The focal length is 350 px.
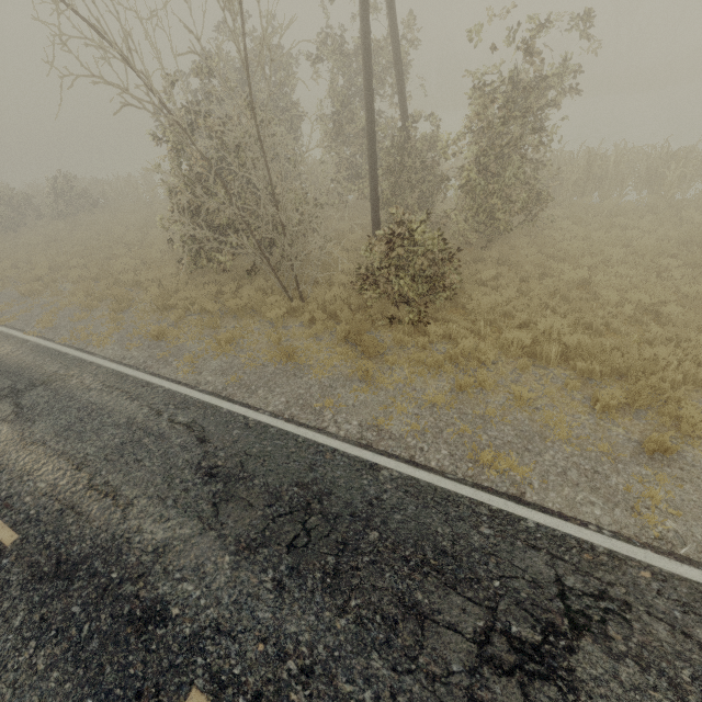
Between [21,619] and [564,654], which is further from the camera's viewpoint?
[21,619]

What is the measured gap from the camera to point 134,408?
7785 millimetres

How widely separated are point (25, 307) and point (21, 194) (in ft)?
49.6

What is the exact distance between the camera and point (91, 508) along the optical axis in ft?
19.4

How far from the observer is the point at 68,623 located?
462 centimetres

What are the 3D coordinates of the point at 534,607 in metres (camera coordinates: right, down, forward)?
(2.17, 3.03, 4.15)

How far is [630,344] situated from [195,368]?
10.3 meters

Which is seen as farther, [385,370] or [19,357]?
[19,357]

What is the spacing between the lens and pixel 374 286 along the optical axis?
8930 mm

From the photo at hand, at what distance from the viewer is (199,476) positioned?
20.2ft

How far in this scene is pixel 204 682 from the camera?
3.98 metres

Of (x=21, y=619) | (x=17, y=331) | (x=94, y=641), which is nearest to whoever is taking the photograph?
(x=94, y=641)

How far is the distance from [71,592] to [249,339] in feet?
20.1

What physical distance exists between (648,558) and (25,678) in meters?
7.80

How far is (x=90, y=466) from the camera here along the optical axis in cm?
661

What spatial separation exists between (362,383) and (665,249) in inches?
380

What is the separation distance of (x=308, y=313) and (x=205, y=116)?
5706 mm

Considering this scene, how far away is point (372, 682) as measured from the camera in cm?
380

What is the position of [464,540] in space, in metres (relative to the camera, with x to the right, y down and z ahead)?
(1.56, 2.60, 4.83)

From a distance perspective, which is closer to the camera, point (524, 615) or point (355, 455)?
point (524, 615)

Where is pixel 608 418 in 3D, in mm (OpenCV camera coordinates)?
(4574, 1200, 6242)

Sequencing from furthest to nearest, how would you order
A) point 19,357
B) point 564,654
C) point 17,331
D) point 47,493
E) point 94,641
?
1. point 17,331
2. point 19,357
3. point 47,493
4. point 94,641
5. point 564,654
